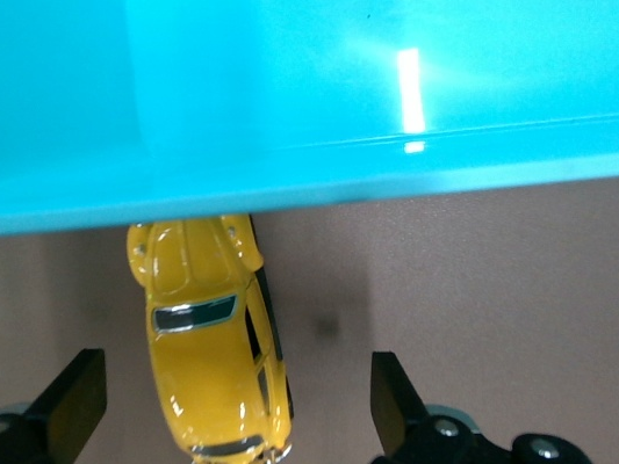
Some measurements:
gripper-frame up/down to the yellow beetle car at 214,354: Up: 1.2 cm
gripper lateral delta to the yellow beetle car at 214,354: Left: 0.7 cm
